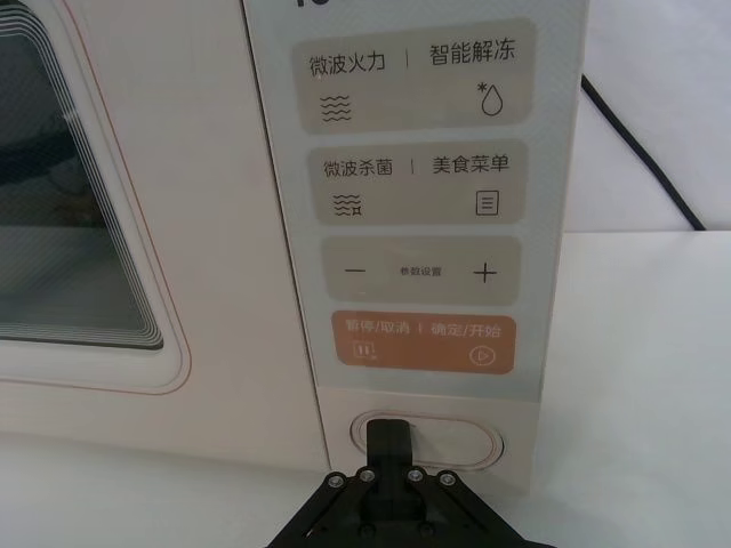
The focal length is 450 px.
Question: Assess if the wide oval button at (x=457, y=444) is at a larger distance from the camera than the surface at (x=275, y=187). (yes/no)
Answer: yes

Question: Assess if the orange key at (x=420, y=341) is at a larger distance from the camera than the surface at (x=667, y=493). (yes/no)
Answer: no

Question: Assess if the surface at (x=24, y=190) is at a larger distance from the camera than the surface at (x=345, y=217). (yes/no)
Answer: yes

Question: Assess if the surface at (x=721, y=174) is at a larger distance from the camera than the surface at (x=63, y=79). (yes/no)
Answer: yes

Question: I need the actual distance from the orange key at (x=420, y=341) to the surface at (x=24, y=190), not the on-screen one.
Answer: 0.147m

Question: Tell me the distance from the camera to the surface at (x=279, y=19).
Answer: 0.106m

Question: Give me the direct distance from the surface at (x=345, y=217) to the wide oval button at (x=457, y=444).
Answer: 0.095m

